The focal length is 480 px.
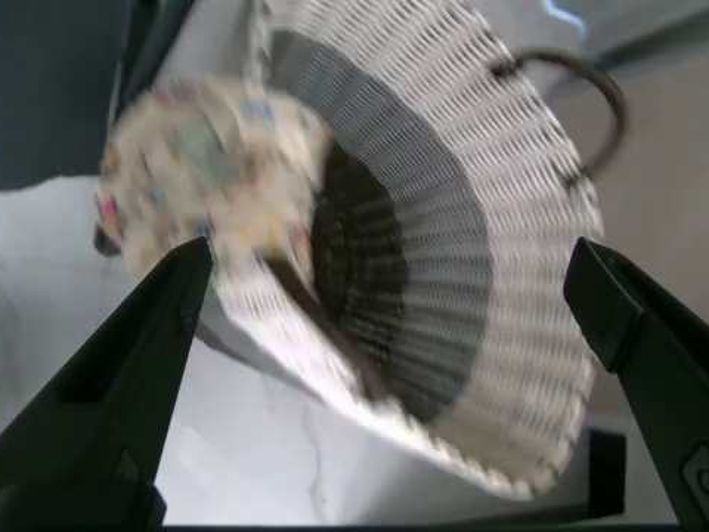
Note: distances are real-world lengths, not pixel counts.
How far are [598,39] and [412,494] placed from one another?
4.238 feet

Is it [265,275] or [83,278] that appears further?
[83,278]

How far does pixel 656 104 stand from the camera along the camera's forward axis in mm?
1058

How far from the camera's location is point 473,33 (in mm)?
448

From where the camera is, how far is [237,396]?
0.749 meters

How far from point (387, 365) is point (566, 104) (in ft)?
2.936

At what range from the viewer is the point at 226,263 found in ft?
1.007

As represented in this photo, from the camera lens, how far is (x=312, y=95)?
0.585 m

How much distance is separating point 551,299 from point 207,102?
1.436ft

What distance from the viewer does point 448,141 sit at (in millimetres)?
576

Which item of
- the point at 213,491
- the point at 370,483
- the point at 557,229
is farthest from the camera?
the point at 370,483

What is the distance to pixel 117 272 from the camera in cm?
65.9

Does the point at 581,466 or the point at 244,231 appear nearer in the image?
the point at 244,231

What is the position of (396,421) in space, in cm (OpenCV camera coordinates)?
(3.1, 11.6, 35.8)

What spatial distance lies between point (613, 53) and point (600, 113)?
0.323 metres

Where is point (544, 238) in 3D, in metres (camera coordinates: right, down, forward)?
(0.216, -0.031, 0.544)

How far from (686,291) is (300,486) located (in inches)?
33.43

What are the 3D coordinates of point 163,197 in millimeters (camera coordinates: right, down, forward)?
(-112, -41, 281)

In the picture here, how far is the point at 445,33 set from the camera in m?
0.465

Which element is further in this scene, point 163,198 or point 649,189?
point 649,189

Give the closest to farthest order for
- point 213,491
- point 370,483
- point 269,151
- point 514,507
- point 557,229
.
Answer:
1. point 269,151
2. point 557,229
3. point 213,491
4. point 370,483
5. point 514,507

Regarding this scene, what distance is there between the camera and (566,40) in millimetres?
1324

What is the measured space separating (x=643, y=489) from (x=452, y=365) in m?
0.897
